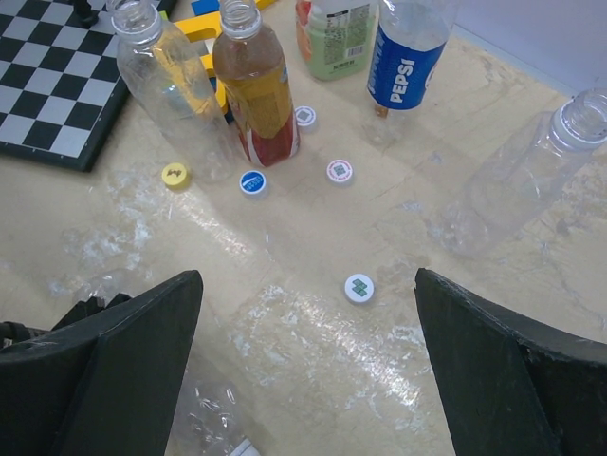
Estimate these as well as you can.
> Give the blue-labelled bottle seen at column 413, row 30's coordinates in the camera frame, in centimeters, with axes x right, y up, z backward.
8.2, 16.2, -29.6
